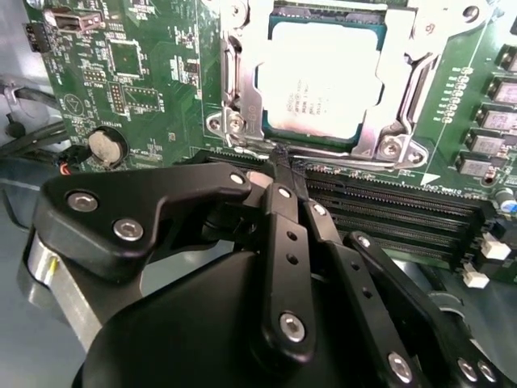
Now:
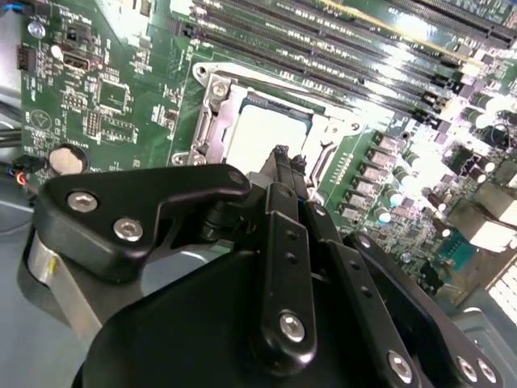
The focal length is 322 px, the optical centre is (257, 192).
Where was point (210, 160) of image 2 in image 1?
[247, 117]
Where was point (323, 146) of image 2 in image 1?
[413, 64]
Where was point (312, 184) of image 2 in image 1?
[403, 129]
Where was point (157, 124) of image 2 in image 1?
[180, 82]
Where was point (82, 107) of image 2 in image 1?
[103, 81]
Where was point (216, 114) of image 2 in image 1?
[239, 49]
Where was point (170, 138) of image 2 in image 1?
[199, 97]
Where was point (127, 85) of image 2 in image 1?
[135, 40]
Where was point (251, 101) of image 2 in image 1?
[284, 17]
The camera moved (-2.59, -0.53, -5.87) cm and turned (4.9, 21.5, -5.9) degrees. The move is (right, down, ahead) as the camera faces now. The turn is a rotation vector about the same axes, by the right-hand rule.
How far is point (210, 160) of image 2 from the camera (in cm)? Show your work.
In image 1: (247, 117)
Lens distortion: small
Without the rotation = (247, 117) rotated by (-4.9, -21.5, 5.9) degrees = (127, 134)
Disparity in x = 127 - 210 = -83 px
Pixels from centre = 127 - 257 = -130 px
Depth = (focal length * move right - pixels from centre * move ahead) / disparity = (322 * (-2.59) - (-130) * (-5.87)) / (-83) = (-833.98 - 763.1) / (-83) = -1597.08 / (-83) = 19.2 cm
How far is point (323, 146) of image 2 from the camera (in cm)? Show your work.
In image 1: (413, 64)
Lens distortion: small
Without the rotation = (413, 64) rotated by (-4.9, -21.5, 5.9) degrees = (289, 115)
Disparity in x = 289 - 323 = -34 px
Pixels from centre = 289 - 257 = 32 px
Depth = (focal length * move right - pixels from centre * move ahead) / disparity = (322 * (-2.59) - 32 * (-5.87)) / (-34) = (-833.98 - (-187.84)) / (-34) = -646.14 / (-34) = 19.0 cm
